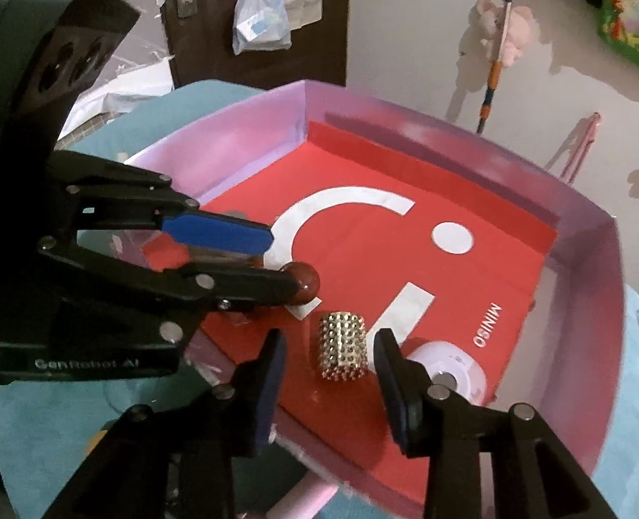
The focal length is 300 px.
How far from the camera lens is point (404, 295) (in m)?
0.182

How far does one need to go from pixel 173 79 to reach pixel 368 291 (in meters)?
0.817

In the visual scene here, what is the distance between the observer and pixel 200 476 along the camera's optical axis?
48 millimetres

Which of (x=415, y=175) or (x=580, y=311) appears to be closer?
(x=580, y=311)

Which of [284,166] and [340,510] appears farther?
[284,166]

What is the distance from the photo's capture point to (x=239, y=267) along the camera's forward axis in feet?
0.379

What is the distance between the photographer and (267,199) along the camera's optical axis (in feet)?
0.802

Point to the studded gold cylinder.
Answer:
[343, 347]

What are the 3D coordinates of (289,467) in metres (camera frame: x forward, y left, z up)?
(0.121, 0.016, -0.104)

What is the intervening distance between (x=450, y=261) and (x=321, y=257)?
93mm

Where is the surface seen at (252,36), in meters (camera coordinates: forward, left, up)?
(0.674, 0.203, 0.657)

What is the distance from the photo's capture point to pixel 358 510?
4.12 inches

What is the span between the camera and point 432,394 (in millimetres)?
77

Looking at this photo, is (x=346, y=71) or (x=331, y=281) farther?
(x=346, y=71)

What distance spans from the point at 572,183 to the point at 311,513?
1.201 metres

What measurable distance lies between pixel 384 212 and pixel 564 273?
16.6 cm

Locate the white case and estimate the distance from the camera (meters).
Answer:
(449, 367), 0.125 meters

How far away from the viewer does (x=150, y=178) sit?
0.134 metres

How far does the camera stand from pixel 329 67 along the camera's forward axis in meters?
1.103
